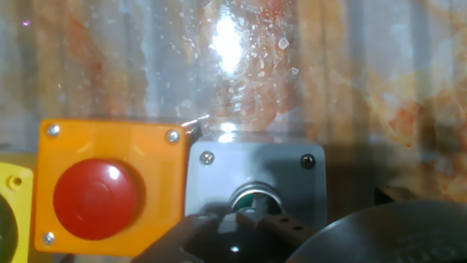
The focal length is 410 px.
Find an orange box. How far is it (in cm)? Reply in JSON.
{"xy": [111, 177], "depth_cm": 20.6}
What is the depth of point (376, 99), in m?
0.29
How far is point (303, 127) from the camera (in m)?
0.29
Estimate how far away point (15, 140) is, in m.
0.29
